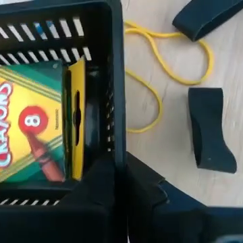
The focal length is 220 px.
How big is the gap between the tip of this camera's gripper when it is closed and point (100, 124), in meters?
0.04

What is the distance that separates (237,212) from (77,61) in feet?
0.39

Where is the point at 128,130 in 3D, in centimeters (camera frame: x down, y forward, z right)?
(0.6, 15.1, 0.4)

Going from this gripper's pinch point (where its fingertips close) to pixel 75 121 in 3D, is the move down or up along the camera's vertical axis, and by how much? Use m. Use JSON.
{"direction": "up", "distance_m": 0.020}

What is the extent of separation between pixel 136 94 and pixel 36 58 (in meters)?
0.07

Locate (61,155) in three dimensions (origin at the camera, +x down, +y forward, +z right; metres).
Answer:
(0.020, 0.123, -0.035)

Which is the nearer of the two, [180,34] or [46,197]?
[46,197]

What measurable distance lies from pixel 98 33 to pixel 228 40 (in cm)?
9.6

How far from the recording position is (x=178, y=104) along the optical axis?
0.15 metres

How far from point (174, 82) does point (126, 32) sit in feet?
0.16

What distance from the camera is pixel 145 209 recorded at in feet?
0.21

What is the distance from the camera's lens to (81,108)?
0.433ft

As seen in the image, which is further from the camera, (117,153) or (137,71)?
(137,71)

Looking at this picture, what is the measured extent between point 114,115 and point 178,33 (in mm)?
99

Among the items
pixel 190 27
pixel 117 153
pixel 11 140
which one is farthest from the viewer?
pixel 190 27

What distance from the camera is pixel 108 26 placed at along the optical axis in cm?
11.0

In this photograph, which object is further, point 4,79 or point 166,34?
point 166,34

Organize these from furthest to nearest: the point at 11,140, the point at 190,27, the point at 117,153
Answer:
the point at 190,27
the point at 11,140
the point at 117,153

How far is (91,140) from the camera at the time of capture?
0.480 feet

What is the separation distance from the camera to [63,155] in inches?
4.86

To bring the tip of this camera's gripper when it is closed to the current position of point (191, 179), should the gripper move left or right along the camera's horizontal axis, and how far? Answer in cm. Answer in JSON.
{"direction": "right", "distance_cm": 4.9}

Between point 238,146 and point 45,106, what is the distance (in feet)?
0.41

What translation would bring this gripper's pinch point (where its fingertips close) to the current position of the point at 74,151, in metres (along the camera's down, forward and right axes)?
(-0.001, 0.024, -0.026)

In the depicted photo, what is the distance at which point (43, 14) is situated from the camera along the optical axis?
100 mm

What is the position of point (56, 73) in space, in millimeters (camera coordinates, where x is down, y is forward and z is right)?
(-28, 125, -38)

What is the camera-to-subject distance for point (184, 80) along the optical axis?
0.15 metres

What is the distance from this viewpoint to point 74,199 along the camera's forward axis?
60 mm
